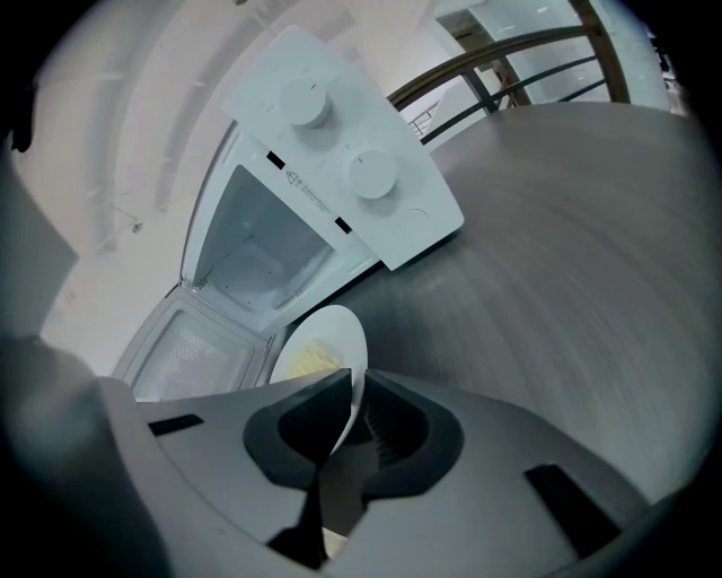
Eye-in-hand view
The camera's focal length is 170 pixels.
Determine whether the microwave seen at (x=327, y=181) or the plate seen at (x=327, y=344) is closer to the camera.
the microwave
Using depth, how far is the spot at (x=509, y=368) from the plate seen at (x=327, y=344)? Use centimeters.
around 14.7 cm
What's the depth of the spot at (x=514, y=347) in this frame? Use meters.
around 0.082 m
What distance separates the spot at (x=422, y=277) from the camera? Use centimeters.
around 18.3 cm
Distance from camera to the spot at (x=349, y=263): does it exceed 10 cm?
yes
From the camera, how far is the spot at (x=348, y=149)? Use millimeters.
around 117 mm
